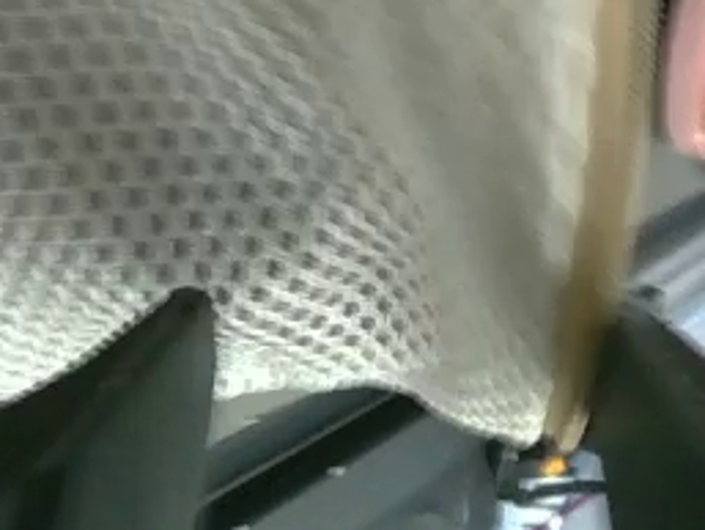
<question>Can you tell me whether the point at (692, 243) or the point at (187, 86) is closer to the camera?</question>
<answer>The point at (187, 86)</answer>
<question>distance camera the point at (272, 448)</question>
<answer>377 millimeters</answer>
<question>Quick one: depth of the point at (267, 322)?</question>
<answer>157 millimeters</answer>
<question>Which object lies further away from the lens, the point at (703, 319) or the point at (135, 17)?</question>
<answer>The point at (703, 319)</answer>
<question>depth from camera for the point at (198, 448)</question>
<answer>136 millimeters</answer>
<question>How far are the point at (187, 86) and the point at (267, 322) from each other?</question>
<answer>36 millimeters</answer>
